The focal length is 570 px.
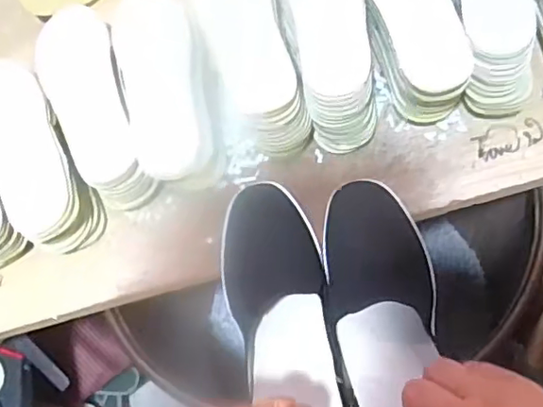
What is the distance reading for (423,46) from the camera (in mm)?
555

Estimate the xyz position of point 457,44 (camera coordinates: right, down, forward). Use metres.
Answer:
(0.180, -0.152, 0.543)

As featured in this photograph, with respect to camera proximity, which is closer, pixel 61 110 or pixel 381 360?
pixel 381 360

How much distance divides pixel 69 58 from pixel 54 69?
2.1cm

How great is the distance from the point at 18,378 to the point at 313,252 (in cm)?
50.2

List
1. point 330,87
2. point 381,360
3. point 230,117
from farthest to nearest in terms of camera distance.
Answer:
point 230,117, point 330,87, point 381,360

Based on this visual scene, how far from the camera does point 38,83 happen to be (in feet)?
2.17

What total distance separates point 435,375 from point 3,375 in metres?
0.68

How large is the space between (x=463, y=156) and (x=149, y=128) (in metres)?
0.34

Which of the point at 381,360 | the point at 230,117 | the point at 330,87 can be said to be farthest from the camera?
the point at 230,117

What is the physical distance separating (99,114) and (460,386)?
18.43 inches

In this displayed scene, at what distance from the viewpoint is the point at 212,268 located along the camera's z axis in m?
0.61

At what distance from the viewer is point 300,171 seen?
628mm

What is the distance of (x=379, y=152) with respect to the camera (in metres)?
0.63

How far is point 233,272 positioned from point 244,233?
40mm

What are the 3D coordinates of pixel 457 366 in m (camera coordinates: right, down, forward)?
(0.116, 0.101, 0.345)

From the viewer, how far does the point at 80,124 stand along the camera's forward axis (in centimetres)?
63.3

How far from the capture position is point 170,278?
24.38 inches

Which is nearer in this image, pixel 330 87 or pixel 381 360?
pixel 381 360

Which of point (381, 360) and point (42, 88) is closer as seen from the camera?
point (381, 360)

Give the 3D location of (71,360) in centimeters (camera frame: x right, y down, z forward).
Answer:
(-35.6, 28.3, 105.3)

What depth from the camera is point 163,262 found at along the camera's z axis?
625 millimetres

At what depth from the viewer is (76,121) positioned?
2.082ft
